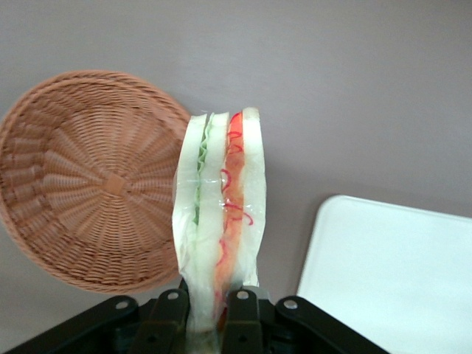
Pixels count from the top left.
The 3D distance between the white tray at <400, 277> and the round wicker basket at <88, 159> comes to 49.6 cm.
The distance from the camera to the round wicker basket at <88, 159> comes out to 39.5 cm.
